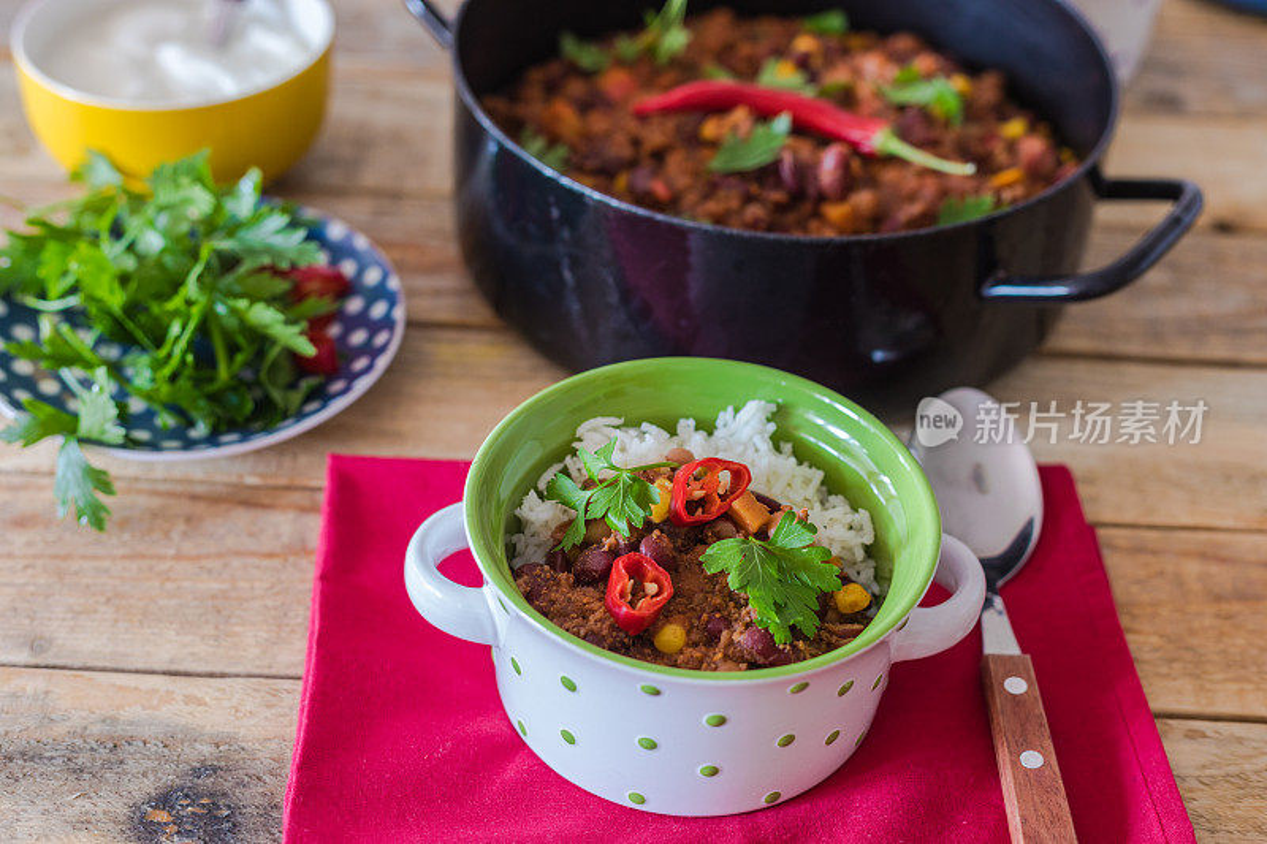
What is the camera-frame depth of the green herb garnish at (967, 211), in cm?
89.5
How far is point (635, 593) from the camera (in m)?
0.764
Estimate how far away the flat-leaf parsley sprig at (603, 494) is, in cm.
78.2
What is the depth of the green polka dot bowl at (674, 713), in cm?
76.8
